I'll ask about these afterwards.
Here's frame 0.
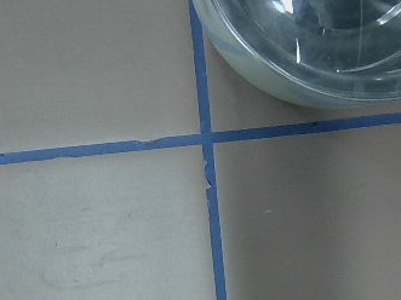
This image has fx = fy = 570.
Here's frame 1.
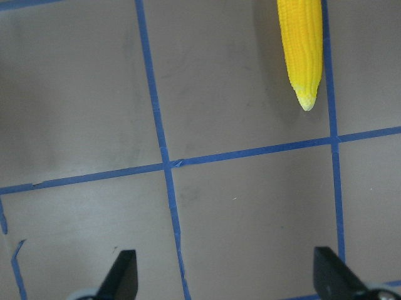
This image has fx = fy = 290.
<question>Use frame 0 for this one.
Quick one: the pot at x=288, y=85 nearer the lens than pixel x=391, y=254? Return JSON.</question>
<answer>{"estimate": true}</answer>
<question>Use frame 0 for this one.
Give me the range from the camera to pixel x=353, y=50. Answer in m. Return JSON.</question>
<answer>{"estimate_m": 0.464}</answer>
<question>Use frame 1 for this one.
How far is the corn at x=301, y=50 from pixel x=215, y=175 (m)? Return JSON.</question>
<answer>{"estimate_m": 0.196}</answer>
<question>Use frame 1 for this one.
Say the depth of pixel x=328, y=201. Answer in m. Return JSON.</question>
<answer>{"estimate_m": 0.424}</answer>
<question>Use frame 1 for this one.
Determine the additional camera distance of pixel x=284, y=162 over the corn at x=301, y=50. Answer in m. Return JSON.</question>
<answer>{"estimate_m": 0.063}</answer>
